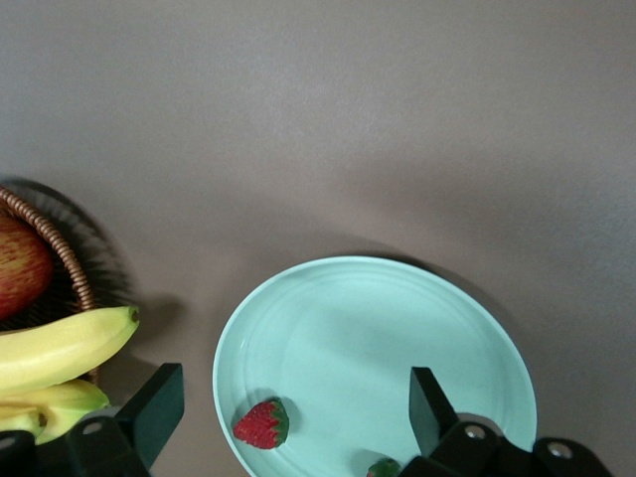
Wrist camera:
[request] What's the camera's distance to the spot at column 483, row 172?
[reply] 21 cm
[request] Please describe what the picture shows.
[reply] The picture shows a pale mint-green plate with strawberries on it, beside a wicker basket holding fruit, on a plain grey surface, with the dark jaws of a gripper visible at the bottom.
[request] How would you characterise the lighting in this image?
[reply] The lighting is rather dim and casts soft shadows.
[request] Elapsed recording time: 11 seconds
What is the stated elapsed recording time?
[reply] The stated elapsed recording time is 11 seconds.
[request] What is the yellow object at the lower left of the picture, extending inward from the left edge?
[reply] It is a banana.
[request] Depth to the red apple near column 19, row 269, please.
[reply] 24 cm
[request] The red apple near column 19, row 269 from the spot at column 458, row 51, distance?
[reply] 29 cm
